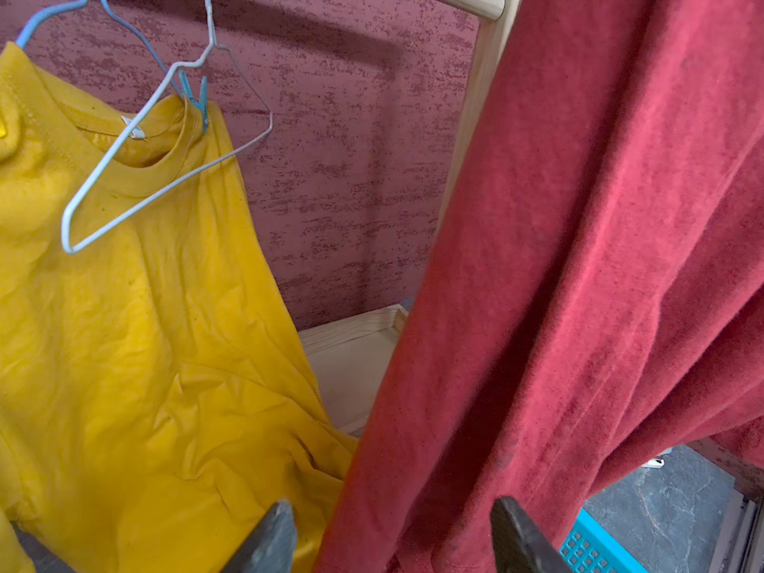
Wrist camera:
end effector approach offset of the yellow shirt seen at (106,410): 18.1 centimetres
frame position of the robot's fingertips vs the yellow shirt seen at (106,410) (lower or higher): lower
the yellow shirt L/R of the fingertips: left
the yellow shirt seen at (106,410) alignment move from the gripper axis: left by 25.2 centimetres, down by 12.4 centimetres
